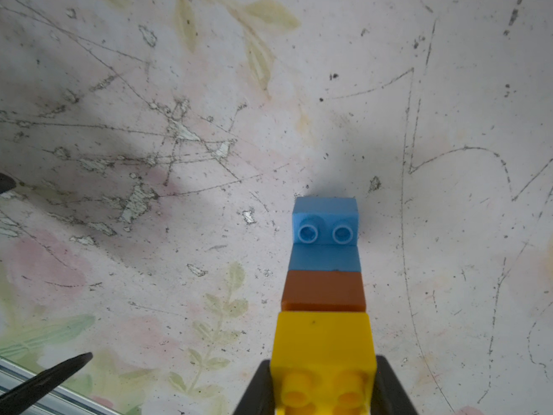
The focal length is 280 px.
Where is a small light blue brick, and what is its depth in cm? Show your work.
Pixel: (323, 217)
Opposite edges: (292, 220), (358, 222)
Span in the image = sqrt((358 - 292)^2 + (222 - 220)^2) = 66 px
Real span ≈ 3.1 cm
Depth = focal length * real span / span in the image = 280 * 3.1 / 66 = 13.2 cm
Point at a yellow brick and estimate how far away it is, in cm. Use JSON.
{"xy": [323, 353], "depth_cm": 8.7}
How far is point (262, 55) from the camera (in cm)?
15.7
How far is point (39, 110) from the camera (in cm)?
17.3
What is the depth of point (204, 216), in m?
0.199
